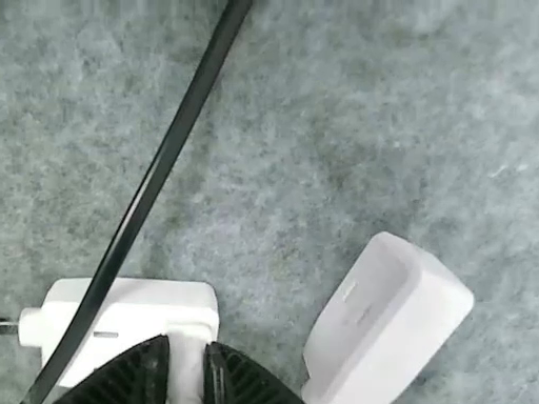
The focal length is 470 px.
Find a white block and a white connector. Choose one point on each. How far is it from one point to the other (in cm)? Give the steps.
White block: at (398, 304), depth ≈ 11.8 cm
White connector: at (143, 309), depth ≈ 12.8 cm
Difference across the image ≈ 6.5 cm
Depth difference = 12.8 - 11.8 = 1.0 cm
Total distance = √(difference across the image² + depth difference²) = √(6.5² + 1.0²) = 6.6 cm
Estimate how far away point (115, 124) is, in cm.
12.3
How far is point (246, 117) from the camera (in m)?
0.12
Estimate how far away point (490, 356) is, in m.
0.17
